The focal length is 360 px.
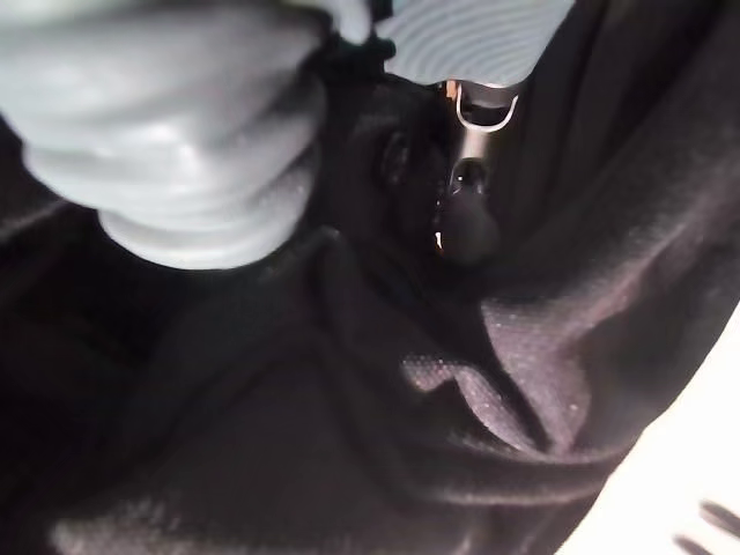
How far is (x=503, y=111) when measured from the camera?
3.42 inches

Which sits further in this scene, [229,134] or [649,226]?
[649,226]

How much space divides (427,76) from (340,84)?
1.8 cm

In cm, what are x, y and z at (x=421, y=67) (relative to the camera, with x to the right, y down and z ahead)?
(1.3, -4.3, 6.9)

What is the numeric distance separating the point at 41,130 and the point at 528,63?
0.081 metres

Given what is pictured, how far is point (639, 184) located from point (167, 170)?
3.49 inches

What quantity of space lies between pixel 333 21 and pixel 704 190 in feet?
0.254

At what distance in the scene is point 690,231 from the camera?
0.247 feet

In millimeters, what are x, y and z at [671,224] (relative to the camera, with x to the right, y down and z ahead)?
(64, -14, 74)

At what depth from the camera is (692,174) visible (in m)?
0.072

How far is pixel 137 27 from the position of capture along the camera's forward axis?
3.7cm

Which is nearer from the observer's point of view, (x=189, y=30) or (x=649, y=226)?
(x=189, y=30)

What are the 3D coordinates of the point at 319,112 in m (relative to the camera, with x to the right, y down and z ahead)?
(-0.005, -0.029, 0.059)

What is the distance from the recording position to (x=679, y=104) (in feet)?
0.254

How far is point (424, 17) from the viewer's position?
0.062m

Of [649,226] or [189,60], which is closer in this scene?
[189,60]

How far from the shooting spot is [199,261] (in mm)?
62

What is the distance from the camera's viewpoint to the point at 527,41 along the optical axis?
0.219 feet

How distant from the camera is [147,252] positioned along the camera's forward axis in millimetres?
61

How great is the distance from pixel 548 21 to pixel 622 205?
3.9 centimetres
